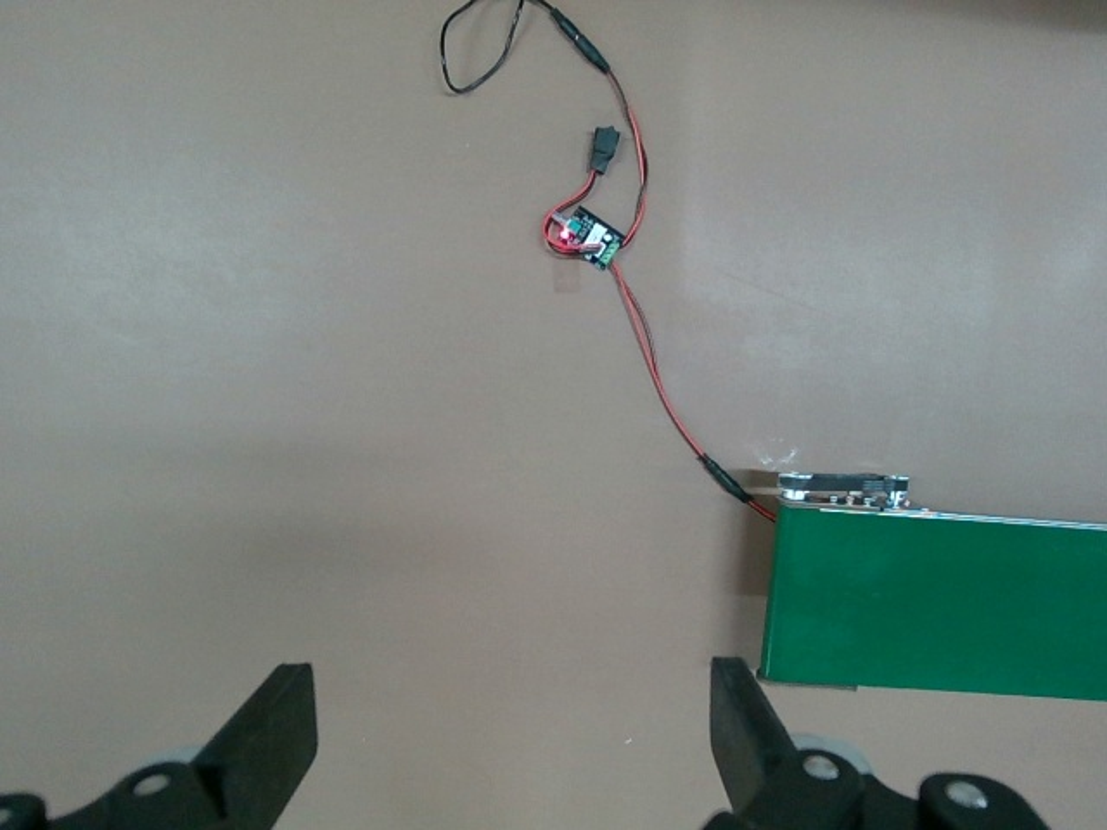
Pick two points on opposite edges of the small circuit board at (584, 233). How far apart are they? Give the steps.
Actual size ≈ 4.8 cm
Edge pixels: (568, 223), (614, 253)
Size in pixels = √((614 − 568)² + (253 − 223)²) = 55 px
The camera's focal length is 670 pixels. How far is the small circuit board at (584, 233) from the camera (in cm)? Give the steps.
Depth = focal length × actual size / size in pixels = 670 × 4.8 / 55 = 58.5 cm
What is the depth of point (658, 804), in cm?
64.2
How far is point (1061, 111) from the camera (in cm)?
58.5
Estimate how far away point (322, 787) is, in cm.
63.2
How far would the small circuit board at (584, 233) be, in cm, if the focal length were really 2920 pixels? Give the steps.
Depth = focal length × actual size / size in pixels = 2920 × 4.8 / 55 = 254.8 cm
